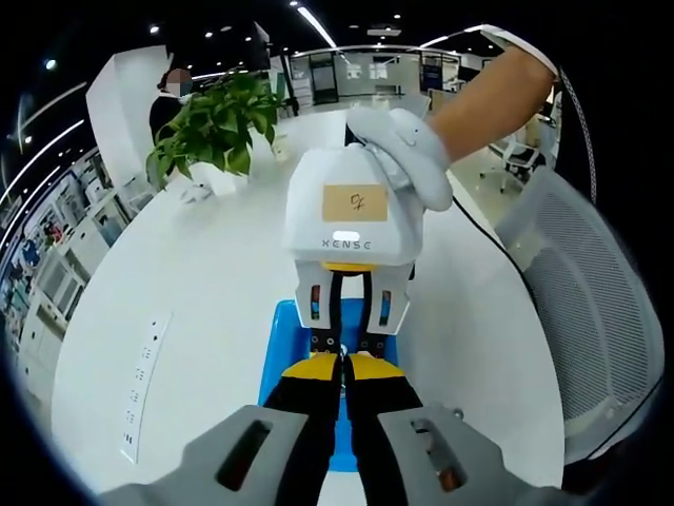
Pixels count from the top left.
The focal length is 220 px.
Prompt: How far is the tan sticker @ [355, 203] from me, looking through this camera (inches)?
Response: 3.5 inches.

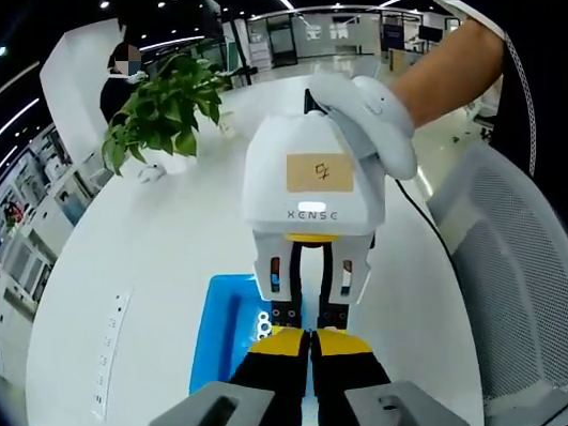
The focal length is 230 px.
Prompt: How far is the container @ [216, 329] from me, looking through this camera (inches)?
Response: 10.2 inches.

